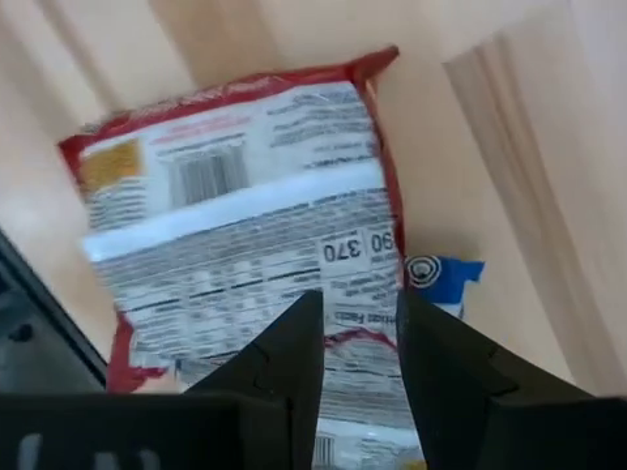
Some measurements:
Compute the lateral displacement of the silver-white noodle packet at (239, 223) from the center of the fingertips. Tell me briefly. About 3.3 cm left.
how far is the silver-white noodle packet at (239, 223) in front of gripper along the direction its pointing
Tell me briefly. 1.7 cm more.
